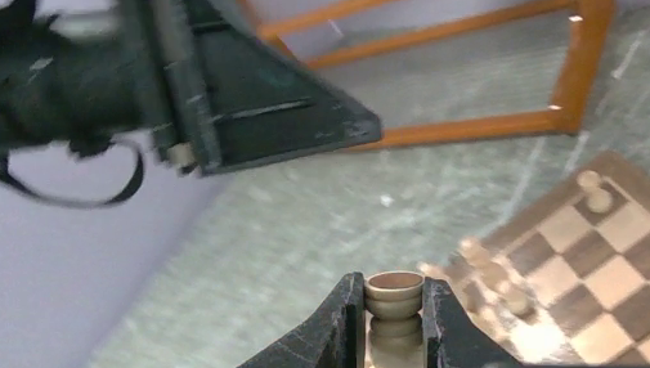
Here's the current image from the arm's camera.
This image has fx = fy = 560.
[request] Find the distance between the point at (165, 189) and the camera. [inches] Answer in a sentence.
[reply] The distance from the camera to the point at (165, 189) is 31.5 inches.
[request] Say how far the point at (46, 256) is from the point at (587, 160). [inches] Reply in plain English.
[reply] Straight-line distance, the point at (46, 256) to the point at (587, 160): 24.7 inches.
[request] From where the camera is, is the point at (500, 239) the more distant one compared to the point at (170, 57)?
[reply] Yep
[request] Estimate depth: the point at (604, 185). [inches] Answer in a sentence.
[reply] The point at (604, 185) lies at roughly 15.0 inches from the camera.
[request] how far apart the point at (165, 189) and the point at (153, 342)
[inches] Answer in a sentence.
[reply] Measured in 3D, the distance from the point at (165, 189) to the point at (153, 342) is 8.3 inches.
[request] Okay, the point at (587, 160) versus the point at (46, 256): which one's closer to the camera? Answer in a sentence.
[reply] Between the point at (587, 160) and the point at (46, 256), the one that comes first in depth is the point at (587, 160).
